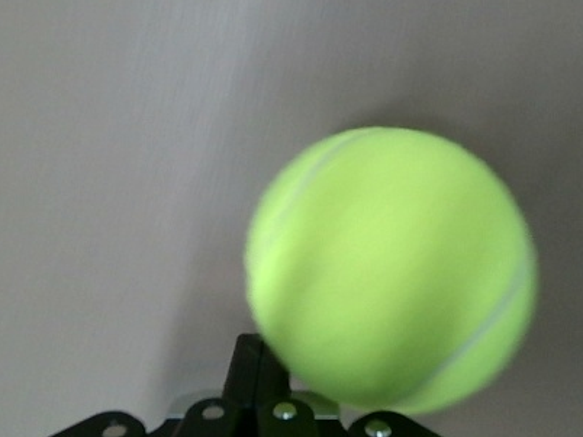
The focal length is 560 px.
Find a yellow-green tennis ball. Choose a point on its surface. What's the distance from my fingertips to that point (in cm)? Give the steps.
Where the fingertips would meet: pixel (262, 367), depth ≈ 16.4 cm
Yellow-green tennis ball: pixel (390, 253), depth ≈ 12.0 cm
Ahead = object depth - fingertip depth = 12.0 - 16.4 = -4.4 cm
Right of the fingertips ≈ 3.0 cm
Down from the fingertips ≈ -4.1 cm
Distance = √(ahead² + right² + down²) = √((-4.4)² + 3.0² + (-4.1)²) = 6.7 cm
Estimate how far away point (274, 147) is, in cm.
13.8
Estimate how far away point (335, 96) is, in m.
0.136
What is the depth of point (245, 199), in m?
0.142
